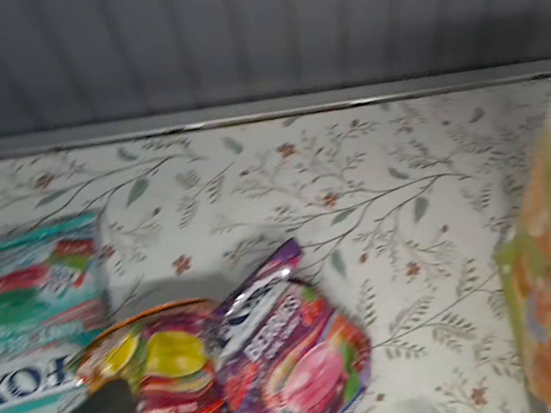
Does the gap between the lens and the surface at (291, 27) exceed 0.25m? True or false?
=> true
I want to know how far the magenta packet at (297, 367) is from the camera.
=> 0.426m
What depth would a depth sensor at the camera report for the surface at (112, 386)?
=> 0.104m
Is the camera more than 0.8m away from the surface at (434, 38)? True or false?
=> false
how far is the magenta packet at (297, 367) from the surface at (431, 274) in real life
=> 0.153m
Need depth of the surface at (14, 375) from the camera.
=> 0.480m
Judging from the image, how far is the surface at (112, 386) from the surface at (192, 262)?
=> 0.445m
How far does the surface at (431, 274) lie from the point of view of this shot?
=> 0.500m
